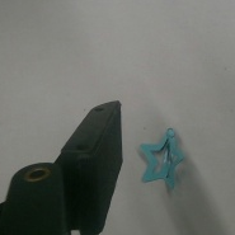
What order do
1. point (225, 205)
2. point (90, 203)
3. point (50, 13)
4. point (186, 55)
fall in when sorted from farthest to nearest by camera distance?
point (50, 13)
point (186, 55)
point (225, 205)
point (90, 203)

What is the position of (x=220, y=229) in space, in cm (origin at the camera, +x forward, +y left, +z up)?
(13.1, -5.0, -5.5)

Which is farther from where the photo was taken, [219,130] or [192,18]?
[192,18]

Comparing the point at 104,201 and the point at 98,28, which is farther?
the point at 98,28

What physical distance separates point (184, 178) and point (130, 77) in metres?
0.067

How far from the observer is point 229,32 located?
0.544 ft

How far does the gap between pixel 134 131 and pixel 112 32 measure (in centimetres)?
6.9

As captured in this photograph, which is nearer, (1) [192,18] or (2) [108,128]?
(2) [108,128]

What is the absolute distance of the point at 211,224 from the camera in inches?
5.23

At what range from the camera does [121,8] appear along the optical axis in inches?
7.32

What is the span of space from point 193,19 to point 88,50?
0.234 ft

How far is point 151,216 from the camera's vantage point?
0.458ft

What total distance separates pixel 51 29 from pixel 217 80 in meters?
0.114

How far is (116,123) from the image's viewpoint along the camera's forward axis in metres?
0.094

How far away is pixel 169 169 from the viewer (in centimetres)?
14.5

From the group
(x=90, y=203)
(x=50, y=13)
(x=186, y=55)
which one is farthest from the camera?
(x=50, y=13)

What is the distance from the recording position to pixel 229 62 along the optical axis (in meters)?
0.159

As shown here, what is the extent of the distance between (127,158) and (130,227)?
0.114ft

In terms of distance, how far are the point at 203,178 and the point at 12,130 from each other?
111mm

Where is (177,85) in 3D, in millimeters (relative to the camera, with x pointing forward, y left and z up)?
(160, -35, 19)

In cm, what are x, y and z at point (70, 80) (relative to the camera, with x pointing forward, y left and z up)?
(17.4, 2.8, 2.3)

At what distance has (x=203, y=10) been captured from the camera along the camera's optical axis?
174 millimetres

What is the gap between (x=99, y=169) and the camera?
0.239 ft
